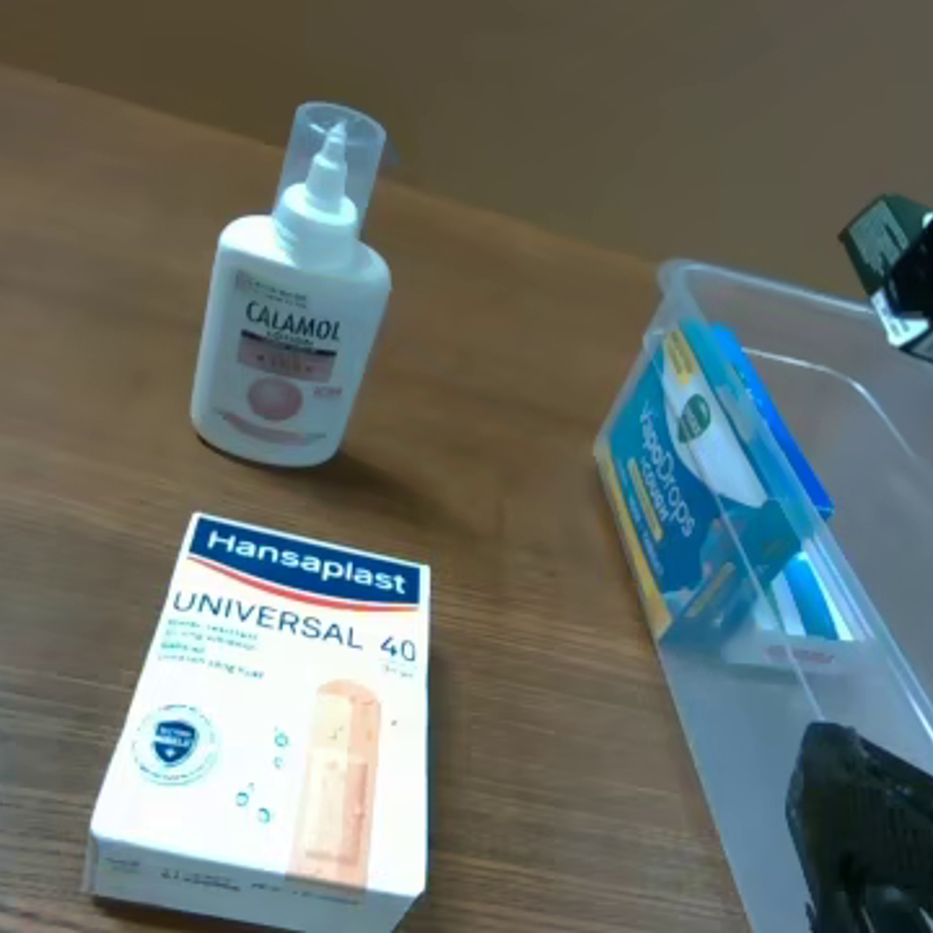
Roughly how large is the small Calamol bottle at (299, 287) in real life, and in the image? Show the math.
Real span ≈ 13.8 cm
Endpoints: (265, 463), (336, 104)
Apparent span = √((336 − 265)² + (463 − 104)²) = 366 px
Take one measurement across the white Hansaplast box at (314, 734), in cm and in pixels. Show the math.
Real span ≈ 7.9 cm
Endpoints: (134, 702), (427, 754)
Apparent span = √((427 − 134)² + (754 − 702)²) = 298 px
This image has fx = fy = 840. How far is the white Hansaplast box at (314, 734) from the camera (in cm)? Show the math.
Distance from the camera = focal length × real span / apparent span = 840 × 7.9 / 298 = 22.3 cm
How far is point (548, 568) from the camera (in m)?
0.351
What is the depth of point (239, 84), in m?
0.564
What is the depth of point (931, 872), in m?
0.071
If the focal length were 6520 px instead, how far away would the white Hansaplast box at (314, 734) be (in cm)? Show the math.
Distance from the camera = focal length × real span / apparent span = 6520 × 7.9 / 298 = 172.8 cm
